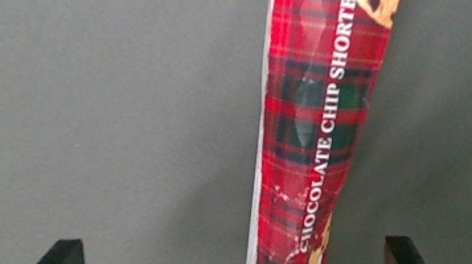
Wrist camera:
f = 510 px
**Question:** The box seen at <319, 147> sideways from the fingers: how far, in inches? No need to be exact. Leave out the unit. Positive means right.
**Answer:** 1

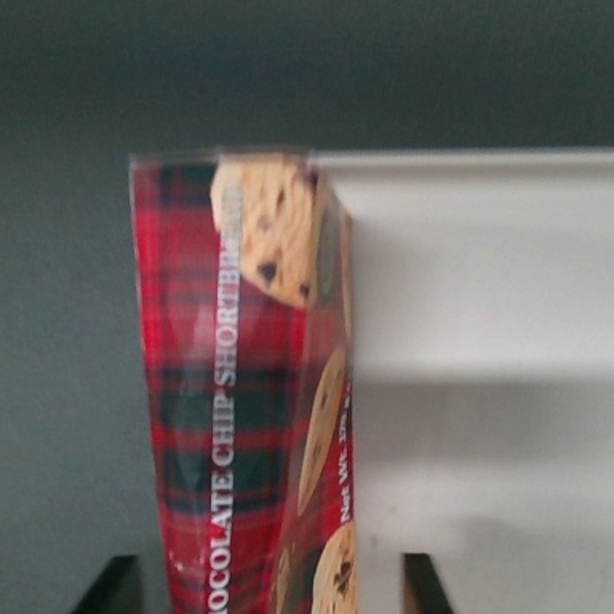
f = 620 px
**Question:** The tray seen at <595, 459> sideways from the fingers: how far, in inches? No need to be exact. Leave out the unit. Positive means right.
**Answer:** 4

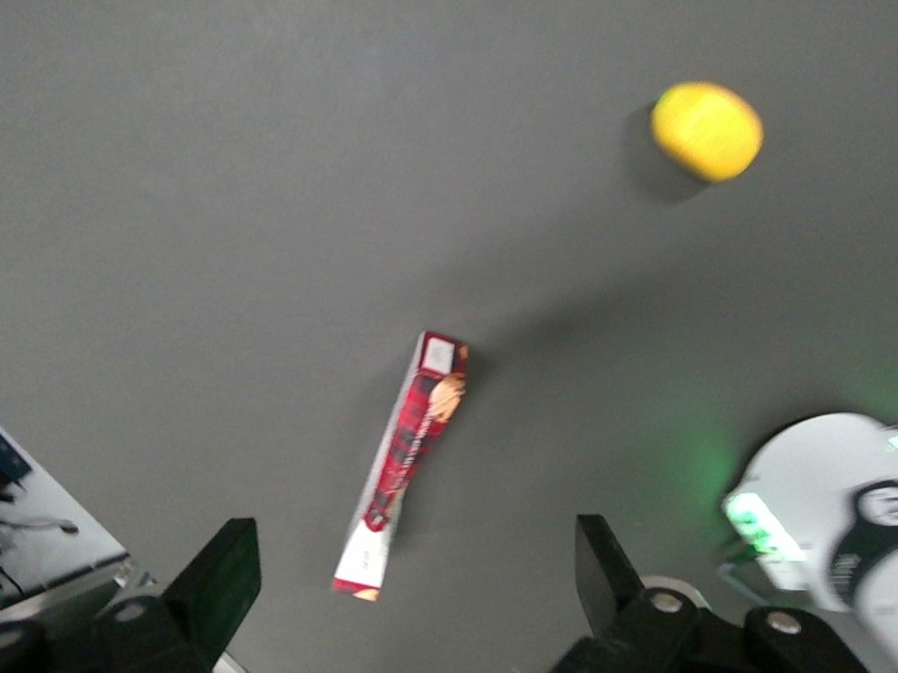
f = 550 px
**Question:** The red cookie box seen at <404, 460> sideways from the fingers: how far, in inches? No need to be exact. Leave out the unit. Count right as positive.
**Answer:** -1

